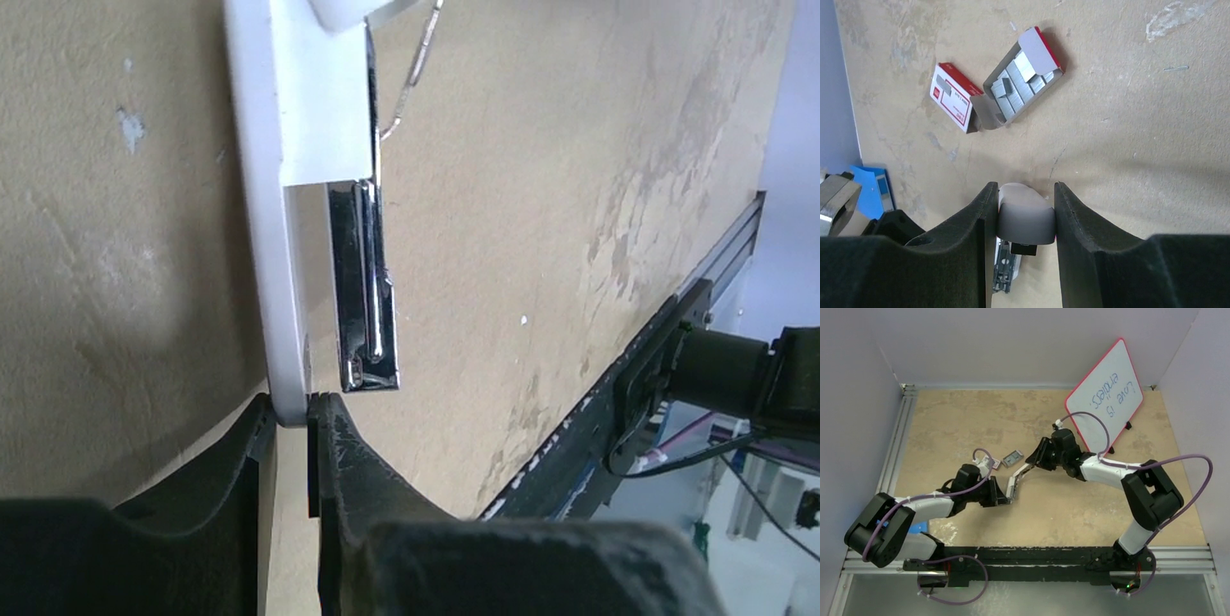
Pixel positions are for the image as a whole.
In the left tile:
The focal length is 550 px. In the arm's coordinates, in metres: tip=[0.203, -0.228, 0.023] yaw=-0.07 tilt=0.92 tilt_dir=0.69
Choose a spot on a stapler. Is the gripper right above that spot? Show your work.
Stapler: at (273, 231)
Where the gripper would land: (263, 388)
Offset right in the image ≈ -0.017 m
Offset up in the image ≈ 0.049 m
Image right, in the arm's axes = (cos(yaw), sin(yaw)) = (cos(-0.07), sin(-0.07)) = (0.998, -0.070)
Image up, in the arm's axes = (-sin(yaw), cos(yaw)) = (0.070, 0.998)
Move = offset right × image right + offset up × image up = -0.017 × (0.998, -0.070) + 0.049 × (0.070, 0.998) = (-0.014, 0.050) m
Target = tip + move = (0.203, -0.228) + (-0.014, 0.050) = (0.189, -0.178) m
Length of the move = √((-0.014)² + 0.050²) = 0.052 m
Lined up (within 0.02 m)? 0.052 ≥ 0.02, so no
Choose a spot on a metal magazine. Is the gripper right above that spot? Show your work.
Metal magazine: at (363, 289)
Where the gripper would land: (263, 388)
Offset right in the image ≈ 0.006 m
Offset up in the image ≈ 0.033 m
Image right, in the arm's axes = (cos(yaw), sin(yaw)) = (cos(-0.07), sin(-0.07)) = (0.998, -0.070)
Image up, in the arm's axes = (-sin(yaw), cos(yaw)) = (0.070, 0.998)
Move = offset right × image right + offset up × image up = 0.006 × (0.998, -0.070) + 0.033 × (0.070, 0.998) = (0.008, 0.033) m
Target = tip + move = (0.203, -0.228) + (0.008, 0.033) = (0.211, -0.195) m
Length of the move = √(0.008² + 0.033²) = 0.034 m
Lined up (within 0.02 m)? 0.034 ≥ 0.02, so no
